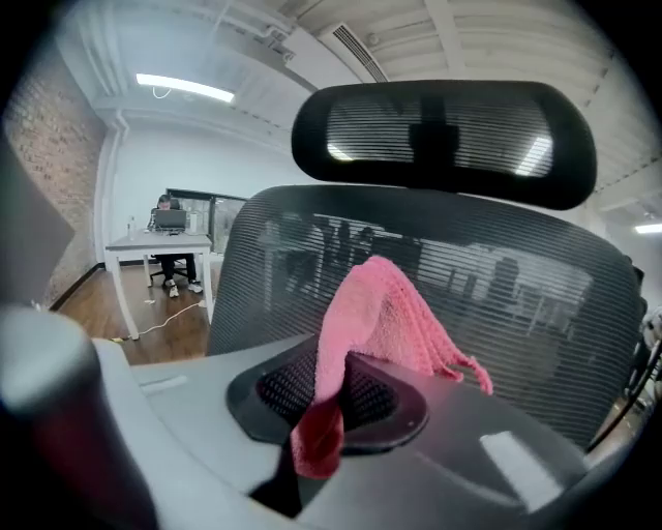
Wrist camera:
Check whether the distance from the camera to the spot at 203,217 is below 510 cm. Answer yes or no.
yes
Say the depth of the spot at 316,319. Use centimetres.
13.6
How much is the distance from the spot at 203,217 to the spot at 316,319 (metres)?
3.520
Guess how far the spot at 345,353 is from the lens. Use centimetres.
8.5
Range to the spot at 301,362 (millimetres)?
76
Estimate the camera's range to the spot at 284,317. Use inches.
5.8
